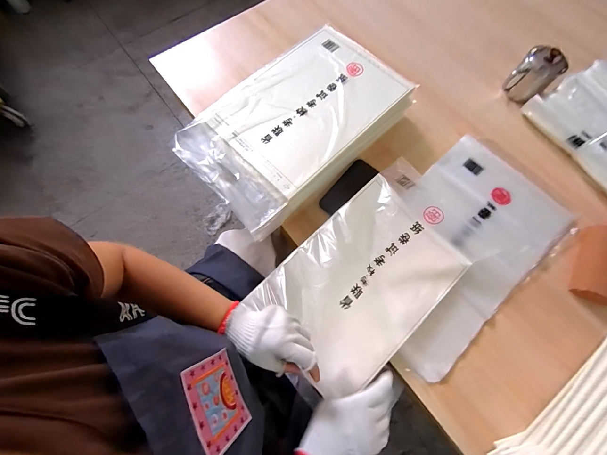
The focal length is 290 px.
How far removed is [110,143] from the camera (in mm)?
1661

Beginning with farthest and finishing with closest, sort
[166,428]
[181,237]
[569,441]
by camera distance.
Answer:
1. [181,237]
2. [569,441]
3. [166,428]

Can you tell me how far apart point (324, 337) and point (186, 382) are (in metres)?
0.279

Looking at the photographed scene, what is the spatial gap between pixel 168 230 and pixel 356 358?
1302 mm

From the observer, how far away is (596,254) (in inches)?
22.55

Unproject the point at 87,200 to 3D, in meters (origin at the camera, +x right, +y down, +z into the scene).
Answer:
(-1.166, -0.146, 1.549)

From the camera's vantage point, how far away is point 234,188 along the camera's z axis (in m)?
0.544

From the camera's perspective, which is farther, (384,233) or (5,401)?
(384,233)

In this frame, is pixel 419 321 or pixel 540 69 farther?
pixel 540 69

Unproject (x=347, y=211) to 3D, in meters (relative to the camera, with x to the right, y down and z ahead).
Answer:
(0.088, -0.033, 0.576)

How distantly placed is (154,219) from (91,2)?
5.107 ft

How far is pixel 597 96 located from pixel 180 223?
5.180ft

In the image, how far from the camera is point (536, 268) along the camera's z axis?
58.6cm

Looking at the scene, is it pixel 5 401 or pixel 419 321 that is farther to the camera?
pixel 419 321

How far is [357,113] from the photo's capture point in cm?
59.7

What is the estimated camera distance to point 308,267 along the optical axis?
514mm

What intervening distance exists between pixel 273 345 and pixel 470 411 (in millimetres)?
389

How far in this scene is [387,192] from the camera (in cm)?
58.7

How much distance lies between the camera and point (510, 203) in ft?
2.061

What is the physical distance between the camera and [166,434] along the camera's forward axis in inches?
8.74

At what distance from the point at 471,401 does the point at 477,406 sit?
0.011 m

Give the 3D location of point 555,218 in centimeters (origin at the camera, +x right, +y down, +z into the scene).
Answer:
(54.0, -1.9, 61.5)

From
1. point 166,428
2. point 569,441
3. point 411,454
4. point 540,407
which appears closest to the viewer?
point 166,428
